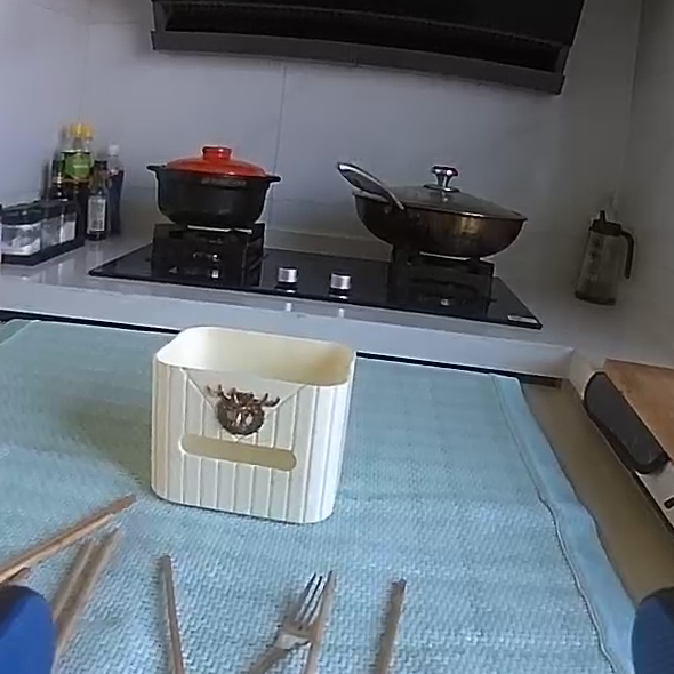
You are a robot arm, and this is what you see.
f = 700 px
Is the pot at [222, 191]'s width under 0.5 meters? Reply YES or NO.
YES.
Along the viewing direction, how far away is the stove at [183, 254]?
About 1.24 meters.
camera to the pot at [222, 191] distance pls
About 1.22 meters.
